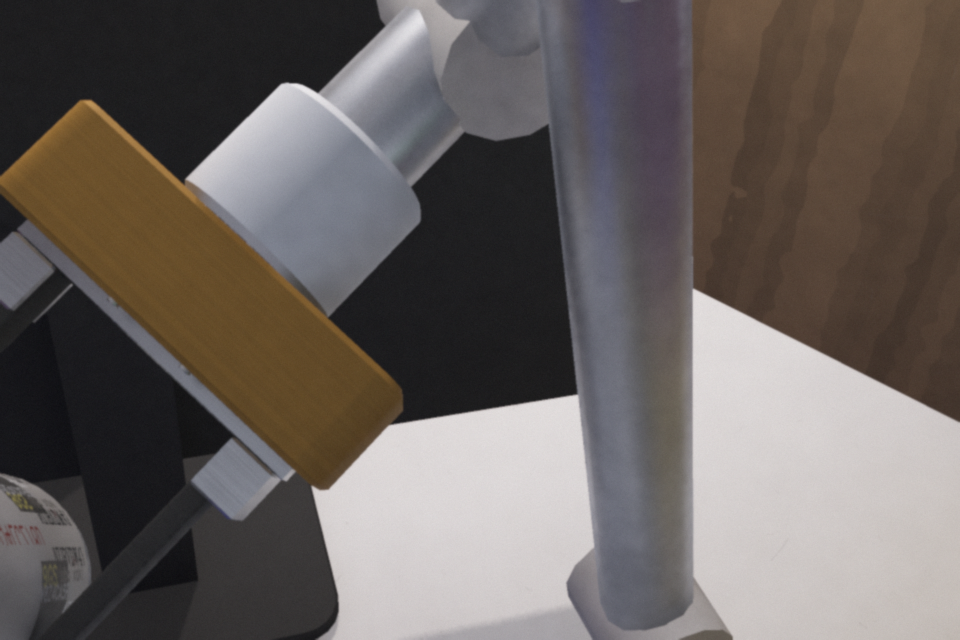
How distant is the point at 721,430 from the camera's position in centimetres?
94.0

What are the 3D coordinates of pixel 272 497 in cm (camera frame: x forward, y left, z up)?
(85.2, 13.8, -11.8)

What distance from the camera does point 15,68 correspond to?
0.564 m

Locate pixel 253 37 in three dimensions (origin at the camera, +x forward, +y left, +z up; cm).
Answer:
(58.6, 10.3, 12.9)

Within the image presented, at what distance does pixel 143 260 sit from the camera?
0.433 m

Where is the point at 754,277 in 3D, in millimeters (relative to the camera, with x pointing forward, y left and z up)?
(1391, -297, 46)

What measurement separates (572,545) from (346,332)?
0.234 meters

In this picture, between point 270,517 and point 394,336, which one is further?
point 270,517

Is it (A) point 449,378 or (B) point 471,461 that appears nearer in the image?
(A) point 449,378

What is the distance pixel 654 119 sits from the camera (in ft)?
1.331

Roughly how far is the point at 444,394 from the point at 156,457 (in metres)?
0.177

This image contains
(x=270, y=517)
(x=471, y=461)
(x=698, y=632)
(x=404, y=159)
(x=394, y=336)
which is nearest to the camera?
(x=404, y=159)

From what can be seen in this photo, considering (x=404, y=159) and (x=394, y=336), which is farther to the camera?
(x=394, y=336)

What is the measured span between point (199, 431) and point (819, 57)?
2.406 ft

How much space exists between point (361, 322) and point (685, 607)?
23.7cm

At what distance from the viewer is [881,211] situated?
1.252m

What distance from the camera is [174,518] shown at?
0.437 metres

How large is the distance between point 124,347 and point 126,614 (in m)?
0.208

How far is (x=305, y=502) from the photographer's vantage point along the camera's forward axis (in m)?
0.851

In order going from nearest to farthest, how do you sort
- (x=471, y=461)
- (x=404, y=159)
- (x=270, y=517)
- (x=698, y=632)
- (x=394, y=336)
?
(x=404, y=159) → (x=698, y=632) → (x=394, y=336) → (x=270, y=517) → (x=471, y=461)

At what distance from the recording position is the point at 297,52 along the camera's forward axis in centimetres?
59.8

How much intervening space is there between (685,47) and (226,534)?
53.4cm

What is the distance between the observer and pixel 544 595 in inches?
32.36
